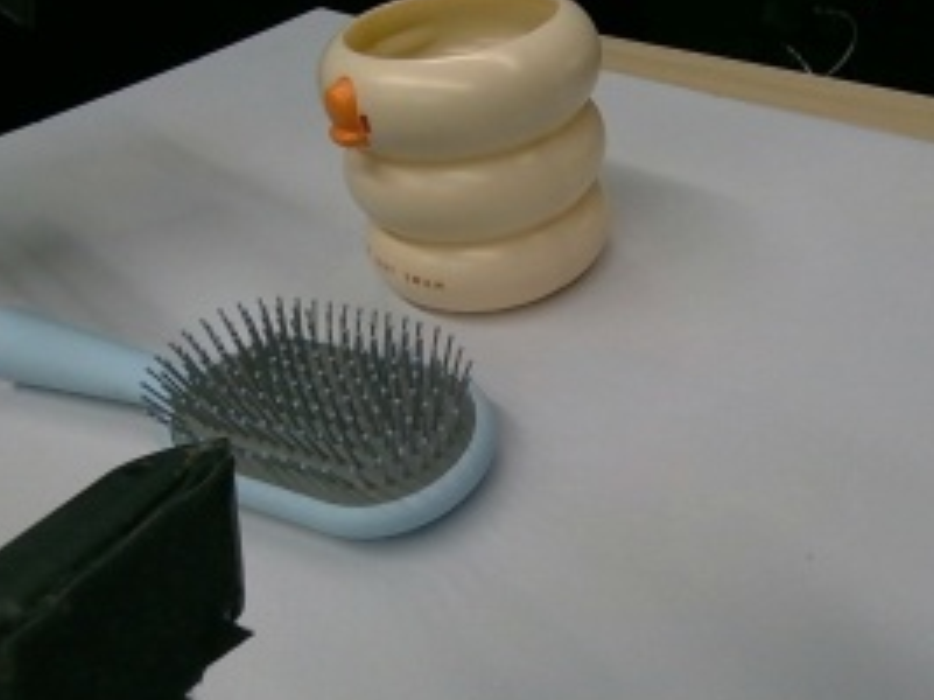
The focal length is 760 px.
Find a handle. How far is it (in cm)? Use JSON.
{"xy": [36, 351], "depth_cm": 28.8}
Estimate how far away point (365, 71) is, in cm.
24.7
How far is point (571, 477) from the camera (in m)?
0.242
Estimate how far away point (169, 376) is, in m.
0.253
